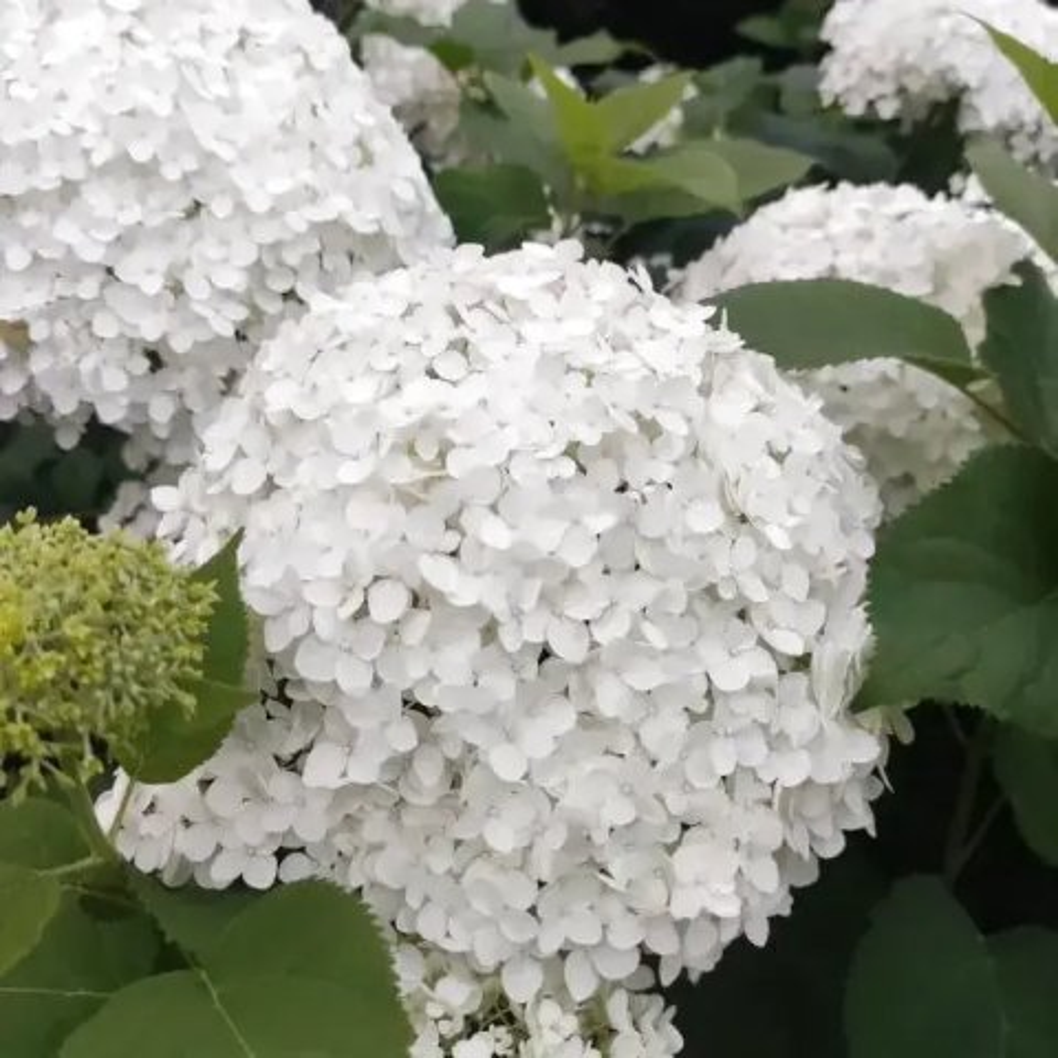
The green leaf at [845, 327] appears at a camera distance of 81 cm.
